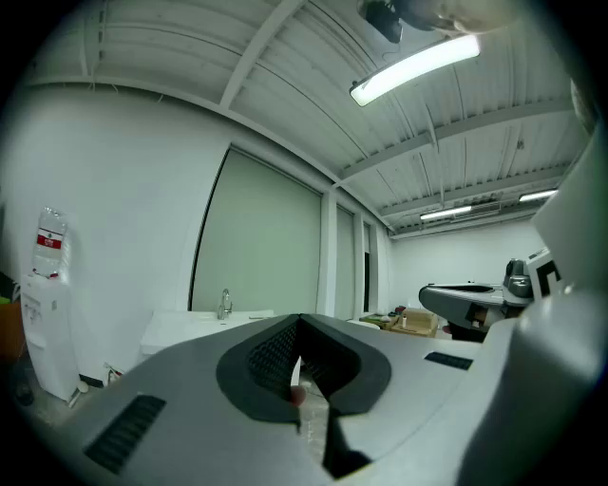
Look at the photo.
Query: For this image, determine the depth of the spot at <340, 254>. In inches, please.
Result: 92.0in
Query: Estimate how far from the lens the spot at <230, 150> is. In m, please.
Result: 1.317m
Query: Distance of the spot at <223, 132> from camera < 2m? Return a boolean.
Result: true
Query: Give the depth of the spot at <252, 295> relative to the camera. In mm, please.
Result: 1312mm
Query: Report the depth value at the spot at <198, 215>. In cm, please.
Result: 97.1cm
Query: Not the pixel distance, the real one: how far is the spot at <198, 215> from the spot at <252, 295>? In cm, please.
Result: 86.4cm
